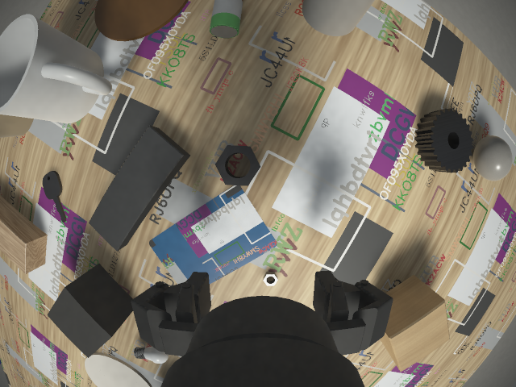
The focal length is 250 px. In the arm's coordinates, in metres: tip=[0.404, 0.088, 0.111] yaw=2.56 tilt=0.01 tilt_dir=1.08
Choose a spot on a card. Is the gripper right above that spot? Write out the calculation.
Card: pixel (214, 238)
Where the gripper would land: (261, 262)
Gap right in the image: about -0.034 m
Gap up in the image: about 0.019 m
Image right, in the arm's axes = (cos(yaw), sin(yaw)) = (cos(2.56), sin(2.56)) = (-0.836, 0.549)
Image up, in the arm's axes = (-sin(yaw), cos(yaw)) = (-0.549, -0.836)
Move = gap right * image right + gap up * image up = -0.034 * (-0.836, 0.549) + 0.019 * (-0.549, -0.836) = (0.018, -0.035) m
New position = tip + move = (0.404, 0.088) + (0.018, -0.035) = (0.422, 0.053) m
Length of the move = sqrt(0.018^2 + (-0.035)^2) = 0.039 m
Lined up (within 0.02 m)? 0.039 >= 0.02, so no
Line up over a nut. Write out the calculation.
Nut: pixel (270, 282)
Where the gripper would land: (261, 262)
Gap right in the image: about 0.007 m
Gap up in the image: about -0.016 m
Image right, in the arm's axes = (cos(yaw), sin(yaw)) = (cos(2.56), sin(2.56)) = (-0.836, 0.549)
Image up, in the arm's axes = (-sin(yaw), cos(yaw)) = (-0.549, -0.836)
Move = gap right * image right + gap up * image up = 0.007 * (-0.836, 0.549) + (-0.016) * (-0.549, -0.836) = (0.003, 0.017) m
New position = tip + move = (0.404, 0.088) + (0.003, 0.017) = (0.407, 0.105) m
Length of the move = sqrt(0.003^2 + 0.017^2) = 0.017 m
Lined up before the move (within 0.02 m)? 0.017 < 0.02, so yes
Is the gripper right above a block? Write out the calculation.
Block: pixel (137, 186)
Where the gripper would land: (261, 262)
Gap right in the image: about -0.084 m
Gap up in the image: about 0.060 m
Image right, in the arm's axes = (cos(yaw), sin(yaw)) = (cos(2.56), sin(2.56)) = (-0.836, 0.549)
Image up, in the arm's axes = (-sin(yaw), cos(yaw)) = (-0.549, -0.836)
Move = gap right * image right + gap up * image up = -0.084 * (-0.836, 0.549) + 0.060 * (-0.549, -0.836) = (0.037, -0.096) m
New position = tip + move = (0.404, 0.088) + (0.037, -0.096) = (0.441, -0.008) m
Length of the move = sqrt(0.037^2 + (-0.096)^2) = 0.103 m
Lined up (within 0.02 m)? 0.103 >= 0.02, so no
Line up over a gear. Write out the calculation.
Gear: pixel (437, 141)
Where the gripper would land: (261, 262)
Gap right in the image: about 0.129 m
Gap up in the image: about 0.092 m
Image right, in the arm's axes = (cos(yaw), sin(yaw)) = (cos(2.56), sin(2.56)) = (-0.836, 0.549)
Image up, in the arm's axes = (-sin(yaw), cos(yaw)) = (-0.549, -0.836)
Move = gap right * image right + gap up * image up = 0.129 * (-0.836, 0.549) + 0.092 * (-0.549, -0.836) = (-0.158, -0.006) m
New position = tip + move = (0.404, 0.088) + (-0.158, -0.006) = (0.246, 0.082) m
Length of the move = sqrt((-0.158)^2 + (-0.006)^2) = 0.158 m
Lined up before the move (within 0.02 m)? 0.158 >= 0.02, so no
